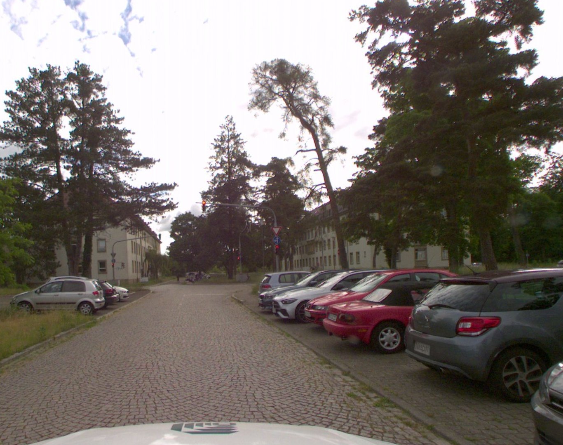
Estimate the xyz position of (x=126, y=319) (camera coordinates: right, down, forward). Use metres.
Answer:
(-5.49, 3.35, 13.18)

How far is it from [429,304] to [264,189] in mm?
51559

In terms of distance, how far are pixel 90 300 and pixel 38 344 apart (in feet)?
22.2

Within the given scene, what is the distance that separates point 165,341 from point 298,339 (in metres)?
3.02

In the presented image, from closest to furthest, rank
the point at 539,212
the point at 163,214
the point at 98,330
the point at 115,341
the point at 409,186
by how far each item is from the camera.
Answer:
the point at 115,341 → the point at 98,330 → the point at 409,186 → the point at 163,214 → the point at 539,212

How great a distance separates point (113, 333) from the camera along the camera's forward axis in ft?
31.3

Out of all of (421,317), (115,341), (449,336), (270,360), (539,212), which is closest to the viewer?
(449,336)

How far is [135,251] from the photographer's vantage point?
7015cm

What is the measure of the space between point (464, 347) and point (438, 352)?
0.36 m

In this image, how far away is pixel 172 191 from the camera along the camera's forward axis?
124 ft

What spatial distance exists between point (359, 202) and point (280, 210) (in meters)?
33.4

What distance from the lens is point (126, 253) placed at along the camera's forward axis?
6122 cm

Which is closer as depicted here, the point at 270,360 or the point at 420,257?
the point at 270,360

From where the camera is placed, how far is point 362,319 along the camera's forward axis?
7566 mm

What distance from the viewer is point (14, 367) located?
6.26 meters

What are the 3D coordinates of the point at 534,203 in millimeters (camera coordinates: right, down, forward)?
(47577, -2991, 90559)

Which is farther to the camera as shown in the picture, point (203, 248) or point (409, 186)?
point (203, 248)

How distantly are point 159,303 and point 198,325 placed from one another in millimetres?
9831

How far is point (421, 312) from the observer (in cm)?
581

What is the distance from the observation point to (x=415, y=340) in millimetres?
5812

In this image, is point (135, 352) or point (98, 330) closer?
point (135, 352)

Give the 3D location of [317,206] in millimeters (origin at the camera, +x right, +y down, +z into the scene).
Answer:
(3001, -1396, 39150)

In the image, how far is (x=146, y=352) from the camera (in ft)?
23.3
